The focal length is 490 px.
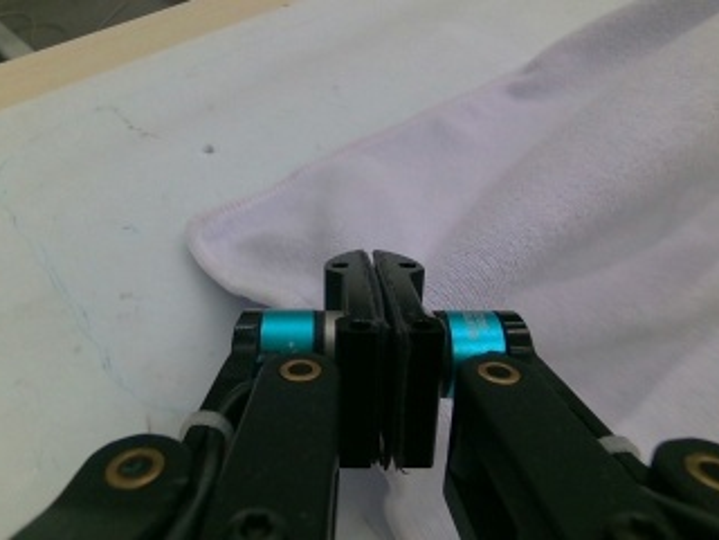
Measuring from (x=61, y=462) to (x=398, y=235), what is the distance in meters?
0.145

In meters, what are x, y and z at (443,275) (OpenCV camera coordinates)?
(0.031, 0.002, 0.187)

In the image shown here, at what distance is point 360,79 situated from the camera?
11.17 inches

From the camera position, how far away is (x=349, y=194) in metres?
0.211

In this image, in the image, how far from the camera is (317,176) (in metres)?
0.218

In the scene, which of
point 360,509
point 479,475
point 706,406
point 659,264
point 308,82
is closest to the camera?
point 479,475

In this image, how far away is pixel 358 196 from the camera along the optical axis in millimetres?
210

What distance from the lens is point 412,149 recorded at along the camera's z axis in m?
0.232

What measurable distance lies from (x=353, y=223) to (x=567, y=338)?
9.2cm

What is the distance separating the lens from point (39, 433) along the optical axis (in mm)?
152

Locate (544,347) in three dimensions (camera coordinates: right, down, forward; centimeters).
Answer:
(6.7, 2.8, 18.3)

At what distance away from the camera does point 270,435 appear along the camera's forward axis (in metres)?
0.059

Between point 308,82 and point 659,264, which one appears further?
point 308,82

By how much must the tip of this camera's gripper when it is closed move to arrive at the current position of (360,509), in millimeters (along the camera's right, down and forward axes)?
(0, 66, 36)

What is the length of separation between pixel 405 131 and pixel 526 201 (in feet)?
0.236

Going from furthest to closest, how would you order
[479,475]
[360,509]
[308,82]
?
[308,82], [360,509], [479,475]

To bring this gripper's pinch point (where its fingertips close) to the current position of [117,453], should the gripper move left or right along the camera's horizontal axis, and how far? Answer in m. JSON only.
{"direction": "left", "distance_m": 0.030}

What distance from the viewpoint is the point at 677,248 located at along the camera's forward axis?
0.219 meters

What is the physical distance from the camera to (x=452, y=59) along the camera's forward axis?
12.03 inches

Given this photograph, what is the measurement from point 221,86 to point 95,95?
0.225 ft

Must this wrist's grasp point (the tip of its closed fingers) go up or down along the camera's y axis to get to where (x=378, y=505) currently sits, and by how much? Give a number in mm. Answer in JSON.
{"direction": "down", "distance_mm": 65}

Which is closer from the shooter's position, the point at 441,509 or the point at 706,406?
the point at 441,509

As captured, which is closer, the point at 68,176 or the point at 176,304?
the point at 176,304

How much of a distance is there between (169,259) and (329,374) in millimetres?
147

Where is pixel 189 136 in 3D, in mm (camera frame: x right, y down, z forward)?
(-87, -68, 243)

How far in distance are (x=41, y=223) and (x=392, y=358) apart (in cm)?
18.8

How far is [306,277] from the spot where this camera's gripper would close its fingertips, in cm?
8.0
